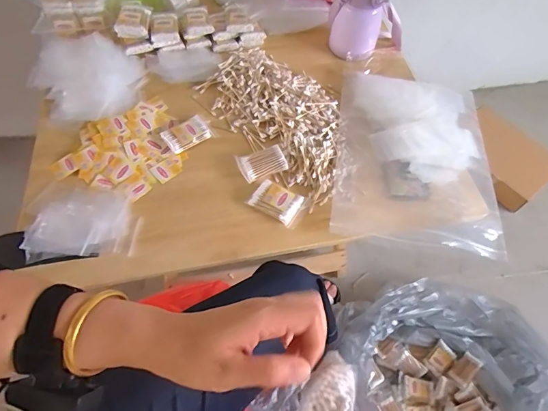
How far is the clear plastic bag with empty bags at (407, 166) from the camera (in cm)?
70.8
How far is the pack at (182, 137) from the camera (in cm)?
69.2
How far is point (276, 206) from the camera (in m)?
0.629
